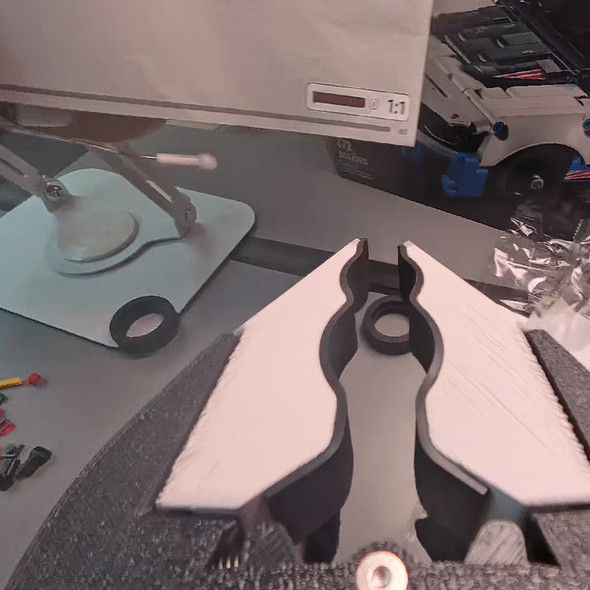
Q: What distance is pixel (87, 44) from the camera at?
A) 4.0 inches
B) 8.3 inches
A: B)
Q: What's the distance to pixel (24, 454) from the camera position?
A) 3.5 inches
B) 6.5 inches
C) 12.1 inches
A: C)
Q: Am I right that pixel (516, 25) is closer to the camera than pixel (94, 349), or not?
A) No
B) Yes
A: B)
Q: Of pixel (82, 22) and pixel (50, 282), which is a longer way from the camera?
A) pixel (50, 282)
B) pixel (82, 22)
A: A)
Q: what is distance between pixel (94, 349) and pixel (24, 454)
A) 4.6 inches
B) 1.9 inches
C) 2.9 inches
A: C)
